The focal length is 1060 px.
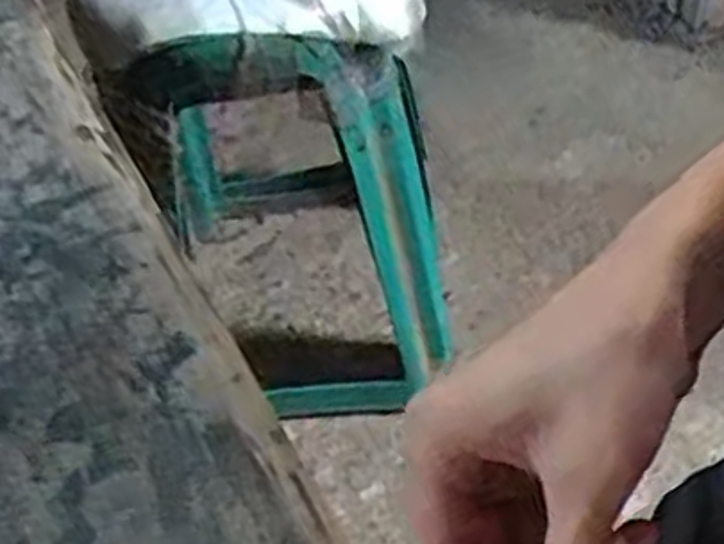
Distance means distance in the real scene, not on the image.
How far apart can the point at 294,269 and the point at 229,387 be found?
1.03 metres

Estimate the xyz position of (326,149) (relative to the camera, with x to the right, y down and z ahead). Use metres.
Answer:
(-0.050, -0.176, 1.536)

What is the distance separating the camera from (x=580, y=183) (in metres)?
1.54

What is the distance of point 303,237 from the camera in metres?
1.50

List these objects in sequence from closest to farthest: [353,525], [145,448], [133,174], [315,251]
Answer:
[145,448]
[133,174]
[353,525]
[315,251]

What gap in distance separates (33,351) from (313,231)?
1.07 m

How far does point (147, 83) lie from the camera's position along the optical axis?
968mm

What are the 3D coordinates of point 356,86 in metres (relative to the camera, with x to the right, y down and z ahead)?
(-0.005, -0.176, 1.017)

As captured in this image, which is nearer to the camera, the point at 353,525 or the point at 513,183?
the point at 353,525

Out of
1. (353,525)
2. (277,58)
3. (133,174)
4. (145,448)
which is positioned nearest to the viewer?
(145,448)

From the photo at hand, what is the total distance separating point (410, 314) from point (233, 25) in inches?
19.85

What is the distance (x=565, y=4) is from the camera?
183.0 centimetres

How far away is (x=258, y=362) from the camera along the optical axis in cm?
135.5

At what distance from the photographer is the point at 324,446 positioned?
50.99 inches

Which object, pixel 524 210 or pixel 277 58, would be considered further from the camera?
pixel 524 210

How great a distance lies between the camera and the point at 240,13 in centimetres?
92.3

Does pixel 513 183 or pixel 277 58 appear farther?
pixel 513 183

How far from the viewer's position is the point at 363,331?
56.02 inches

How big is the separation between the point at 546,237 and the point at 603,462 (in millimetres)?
1234

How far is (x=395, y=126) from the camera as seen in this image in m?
1.12

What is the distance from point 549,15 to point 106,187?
1462mm

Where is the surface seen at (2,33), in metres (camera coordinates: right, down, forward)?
(-0.190, -0.127, 0.587)

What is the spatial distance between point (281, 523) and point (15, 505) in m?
0.10
